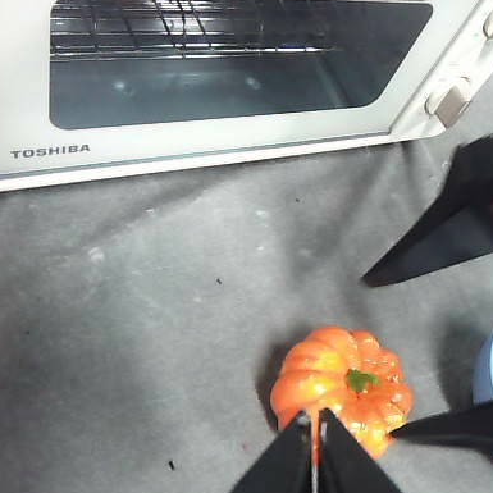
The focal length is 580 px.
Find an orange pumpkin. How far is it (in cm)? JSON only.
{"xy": [338, 370], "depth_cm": 33.6}
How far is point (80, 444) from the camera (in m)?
0.31
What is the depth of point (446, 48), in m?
0.40
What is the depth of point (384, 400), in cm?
33.8
